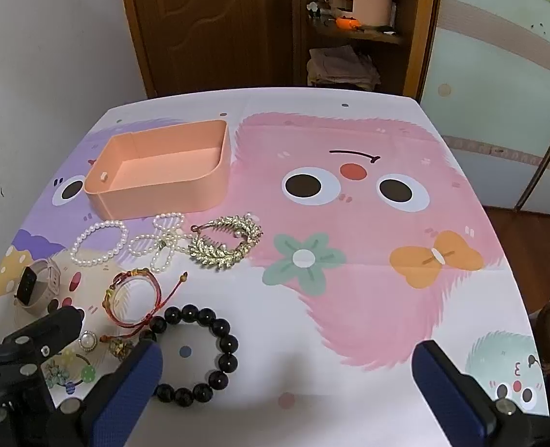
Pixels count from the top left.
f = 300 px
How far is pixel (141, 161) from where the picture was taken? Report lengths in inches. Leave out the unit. 15.6
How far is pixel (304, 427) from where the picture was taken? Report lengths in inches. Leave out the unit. 6.8
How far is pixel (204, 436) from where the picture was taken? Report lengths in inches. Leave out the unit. 6.7
